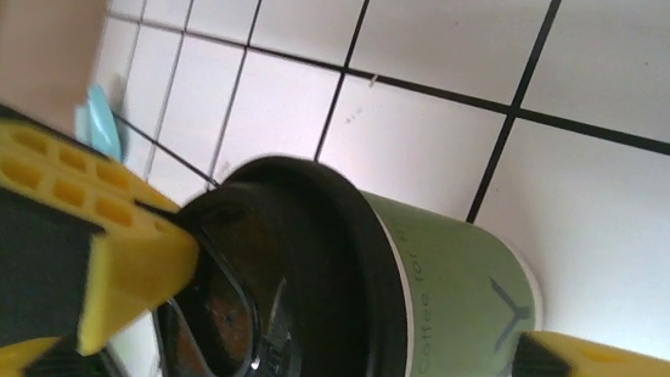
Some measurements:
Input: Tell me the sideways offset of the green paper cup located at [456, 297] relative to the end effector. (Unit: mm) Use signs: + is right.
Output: +43
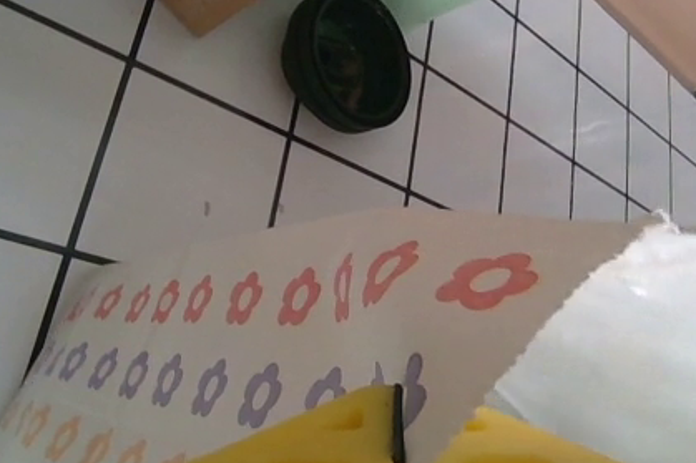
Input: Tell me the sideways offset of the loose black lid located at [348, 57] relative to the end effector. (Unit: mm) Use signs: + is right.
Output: -32
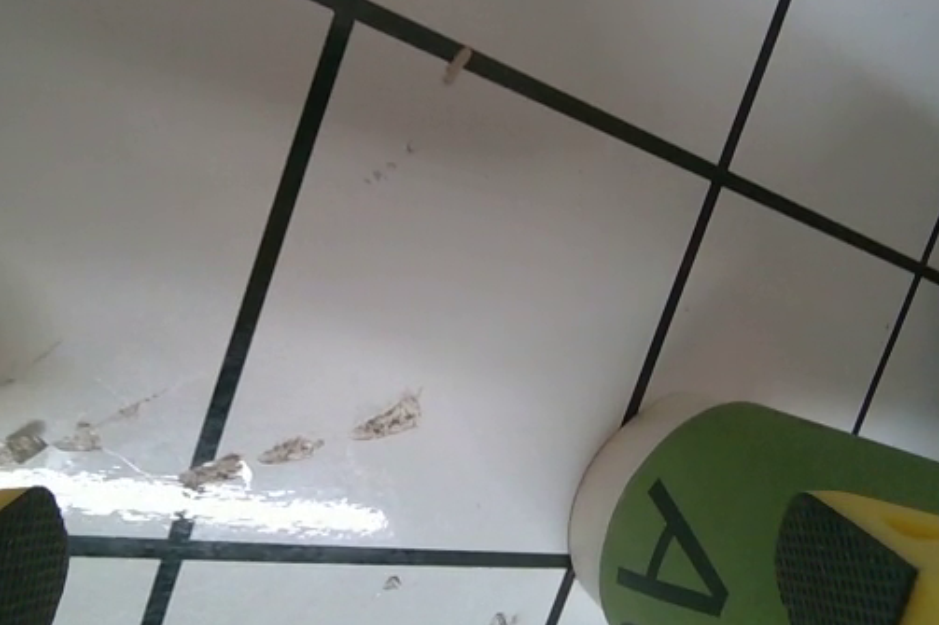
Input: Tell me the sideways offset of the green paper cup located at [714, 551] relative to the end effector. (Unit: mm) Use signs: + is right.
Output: +54
